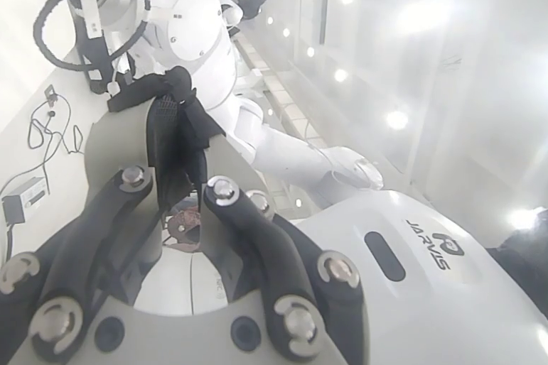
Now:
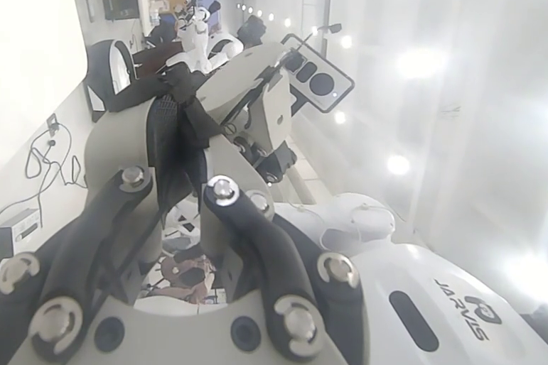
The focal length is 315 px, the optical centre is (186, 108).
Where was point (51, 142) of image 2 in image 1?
[51, 113]
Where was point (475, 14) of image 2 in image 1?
out of view
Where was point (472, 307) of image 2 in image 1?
[438, 242]
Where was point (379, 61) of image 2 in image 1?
[380, 16]
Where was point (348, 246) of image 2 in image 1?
[332, 195]
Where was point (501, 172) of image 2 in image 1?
[497, 123]
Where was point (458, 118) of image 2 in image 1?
[457, 71]
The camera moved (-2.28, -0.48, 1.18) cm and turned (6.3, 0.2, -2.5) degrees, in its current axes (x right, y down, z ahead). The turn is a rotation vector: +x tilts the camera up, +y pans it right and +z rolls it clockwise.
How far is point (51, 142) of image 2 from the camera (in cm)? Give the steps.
Same point in image 1: (51, 113)
Lens distortion: small
With the camera's turn undone = (51, 113) rotated by (-6.3, -0.2, 2.5) degrees = (48, 142)
Disparity in x = 48 - 51 = -3 px, too small to triangulate
Depth by eye ≈ 189.2 cm
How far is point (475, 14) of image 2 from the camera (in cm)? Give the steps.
Same point in image 1: out of view, so can't triangulate
Depth by eye ≈ 365.0 cm
